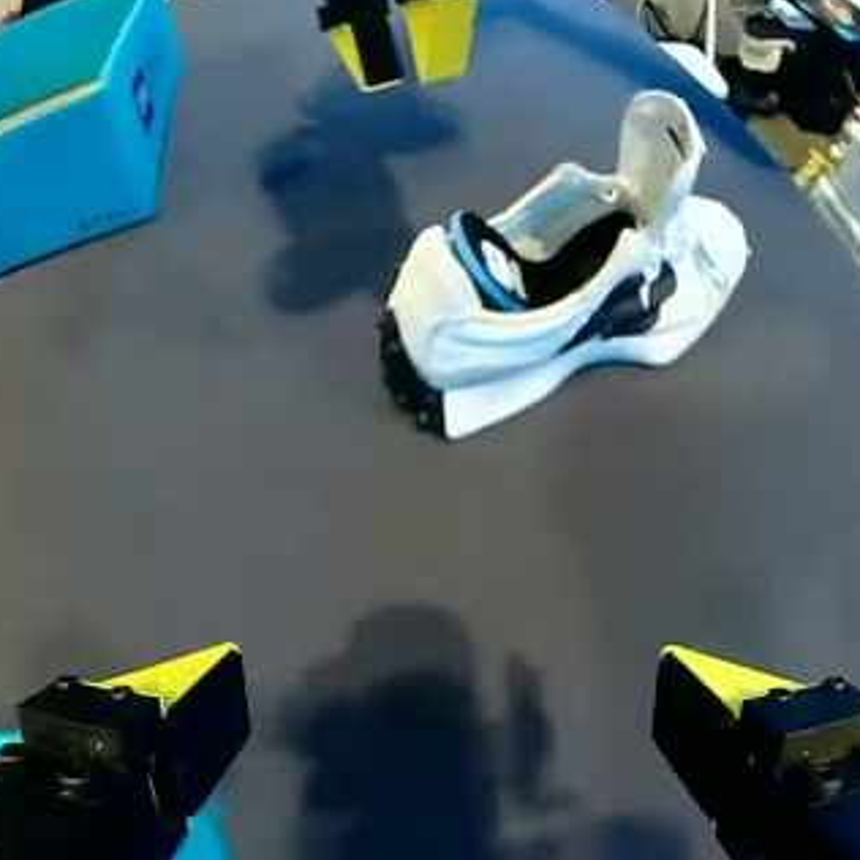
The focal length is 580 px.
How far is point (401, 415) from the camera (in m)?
0.354
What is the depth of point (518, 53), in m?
0.581
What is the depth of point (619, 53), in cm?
60.6
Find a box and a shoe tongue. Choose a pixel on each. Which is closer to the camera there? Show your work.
Box: at (28, 159), depth ≈ 31.7 cm
Shoe tongue: at (488, 254), depth ≈ 28.6 cm
Compare the depths: 28.6 < 31.7
Answer: shoe tongue
